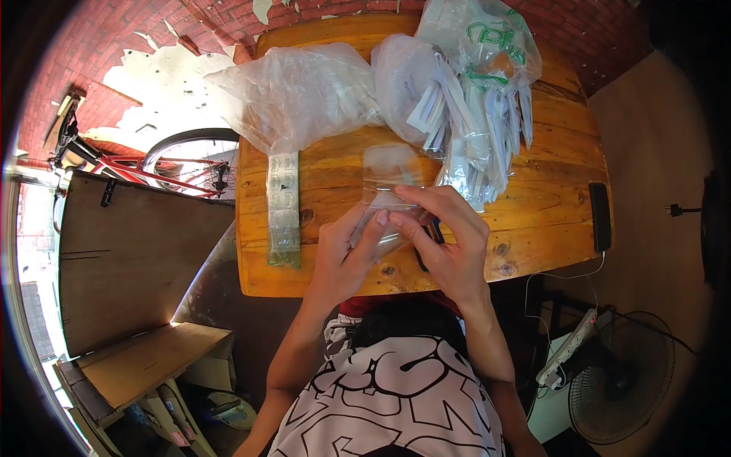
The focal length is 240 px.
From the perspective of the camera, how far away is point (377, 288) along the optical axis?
0.360m

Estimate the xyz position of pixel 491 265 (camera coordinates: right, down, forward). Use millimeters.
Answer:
(216, 60, 347)

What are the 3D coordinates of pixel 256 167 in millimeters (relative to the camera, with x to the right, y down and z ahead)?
(-185, -107, 369)

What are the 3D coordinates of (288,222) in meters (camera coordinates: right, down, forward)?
(-0.116, -0.010, 0.354)

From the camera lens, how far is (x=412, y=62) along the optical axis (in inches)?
9.76

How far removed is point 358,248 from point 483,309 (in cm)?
17.2

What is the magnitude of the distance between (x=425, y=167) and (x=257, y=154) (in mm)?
289

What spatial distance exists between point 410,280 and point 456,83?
0.315 meters

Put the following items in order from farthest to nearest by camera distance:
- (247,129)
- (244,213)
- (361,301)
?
(361,301), (244,213), (247,129)

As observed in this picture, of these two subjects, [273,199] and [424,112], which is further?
[273,199]

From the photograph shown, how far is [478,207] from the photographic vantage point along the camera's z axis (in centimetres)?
33.3

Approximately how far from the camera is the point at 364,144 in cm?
36.6

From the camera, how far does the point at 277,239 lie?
350 mm

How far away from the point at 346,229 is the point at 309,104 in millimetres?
191

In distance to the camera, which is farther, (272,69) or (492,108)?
(492,108)

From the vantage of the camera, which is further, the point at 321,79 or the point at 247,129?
the point at 247,129

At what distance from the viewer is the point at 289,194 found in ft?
1.172

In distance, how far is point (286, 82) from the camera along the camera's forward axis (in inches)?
10.08

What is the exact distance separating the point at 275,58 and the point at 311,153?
0.171 meters

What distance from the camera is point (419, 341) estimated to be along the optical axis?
0.344 m

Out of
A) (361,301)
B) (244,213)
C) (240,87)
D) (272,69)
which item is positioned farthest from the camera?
(361,301)

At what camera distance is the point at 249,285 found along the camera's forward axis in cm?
36.6

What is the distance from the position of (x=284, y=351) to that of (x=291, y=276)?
12.3 centimetres
